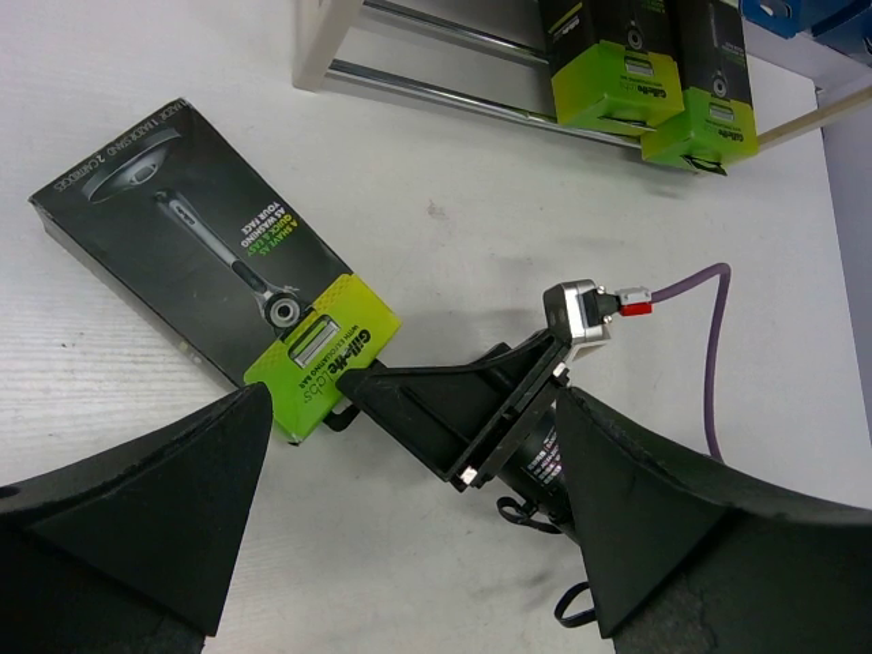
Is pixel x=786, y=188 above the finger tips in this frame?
Yes.
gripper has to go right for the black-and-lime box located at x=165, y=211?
No.
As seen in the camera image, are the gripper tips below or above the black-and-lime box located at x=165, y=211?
Below.
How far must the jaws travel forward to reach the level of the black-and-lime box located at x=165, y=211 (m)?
0.144
